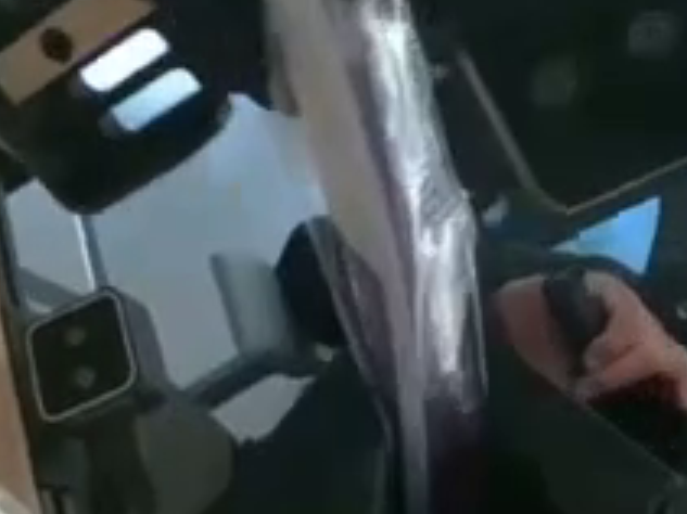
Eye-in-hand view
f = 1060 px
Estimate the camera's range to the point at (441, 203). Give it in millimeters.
90 mm, roughly.
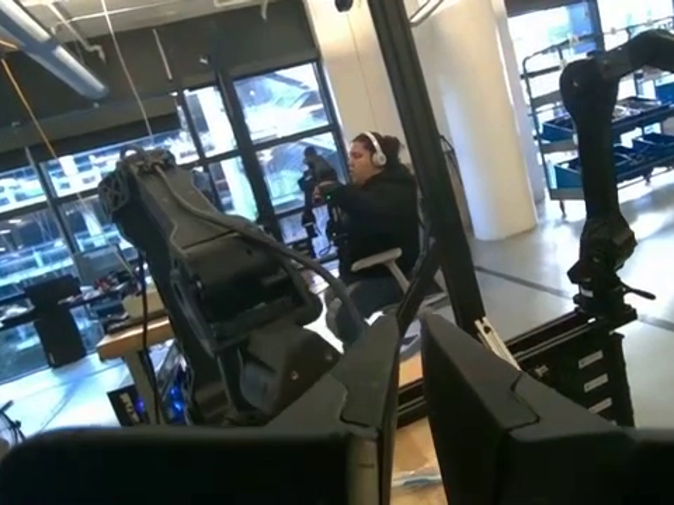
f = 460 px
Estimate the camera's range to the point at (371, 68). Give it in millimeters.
4348 mm, roughly.
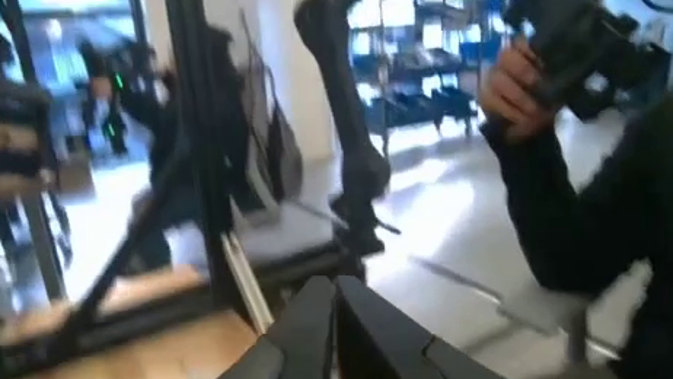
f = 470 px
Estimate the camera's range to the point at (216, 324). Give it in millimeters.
613 mm, roughly.
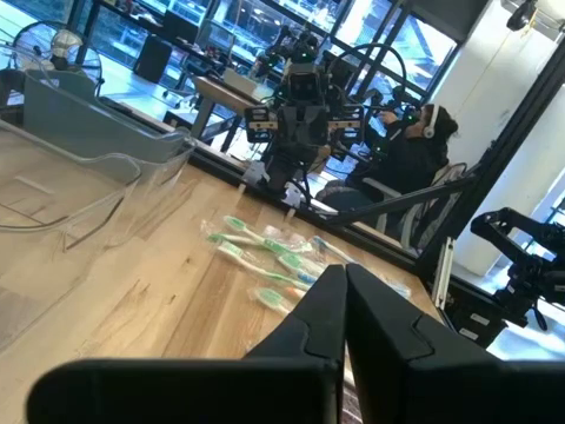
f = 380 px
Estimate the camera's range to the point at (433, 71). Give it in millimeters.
4214 mm, roughly.
